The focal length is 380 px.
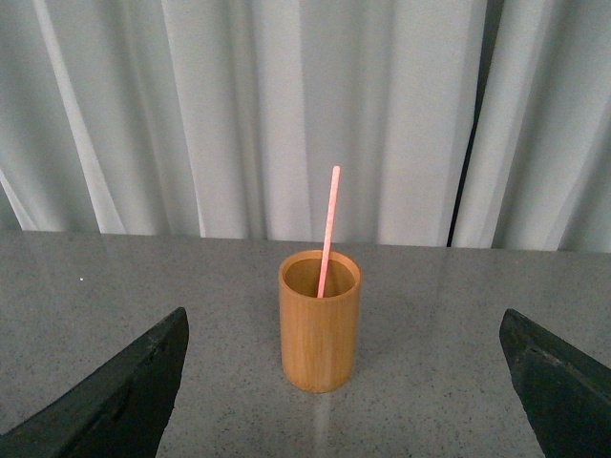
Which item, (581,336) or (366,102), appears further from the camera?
(366,102)

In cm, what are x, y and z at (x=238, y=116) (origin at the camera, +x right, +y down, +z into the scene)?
(-10.8, -18.5, 60.0)

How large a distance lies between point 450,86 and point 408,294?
0.296 metres

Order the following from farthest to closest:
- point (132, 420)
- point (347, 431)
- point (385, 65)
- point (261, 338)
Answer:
point (385, 65) → point (261, 338) → point (347, 431) → point (132, 420)

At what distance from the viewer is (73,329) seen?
0.488 m

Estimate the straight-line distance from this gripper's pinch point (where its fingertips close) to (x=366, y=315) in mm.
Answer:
424

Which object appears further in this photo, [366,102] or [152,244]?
[152,244]

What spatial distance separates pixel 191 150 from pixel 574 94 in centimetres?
56.4

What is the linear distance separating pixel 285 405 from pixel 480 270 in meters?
0.382

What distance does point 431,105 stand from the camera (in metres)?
0.535

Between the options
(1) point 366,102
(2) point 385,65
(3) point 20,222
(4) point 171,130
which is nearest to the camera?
(2) point 385,65

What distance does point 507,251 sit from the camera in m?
0.646

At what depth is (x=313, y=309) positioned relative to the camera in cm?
34.1

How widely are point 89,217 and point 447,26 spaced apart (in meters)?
0.692

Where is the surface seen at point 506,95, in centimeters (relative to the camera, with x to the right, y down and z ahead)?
(27.7, -19.1, 52.3)

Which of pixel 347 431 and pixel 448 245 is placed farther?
pixel 448 245

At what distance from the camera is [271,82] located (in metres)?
0.540

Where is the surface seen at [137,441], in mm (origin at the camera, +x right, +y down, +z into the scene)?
(-34, 42, 76)

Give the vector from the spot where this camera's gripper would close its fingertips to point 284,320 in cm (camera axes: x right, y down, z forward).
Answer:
(-3.0, 6.3, 27.6)

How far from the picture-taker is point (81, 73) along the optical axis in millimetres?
538

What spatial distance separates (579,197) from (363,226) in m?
0.350

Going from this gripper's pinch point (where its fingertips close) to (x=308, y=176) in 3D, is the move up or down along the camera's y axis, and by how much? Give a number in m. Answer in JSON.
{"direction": "up", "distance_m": 0.114}

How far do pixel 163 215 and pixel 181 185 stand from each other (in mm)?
79

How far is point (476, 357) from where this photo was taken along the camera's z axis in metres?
0.444

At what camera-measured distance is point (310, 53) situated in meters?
0.506

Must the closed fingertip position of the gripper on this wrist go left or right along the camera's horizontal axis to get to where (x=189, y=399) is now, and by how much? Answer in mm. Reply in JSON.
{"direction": "left", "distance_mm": 130}

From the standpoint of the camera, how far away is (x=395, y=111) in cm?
55.0
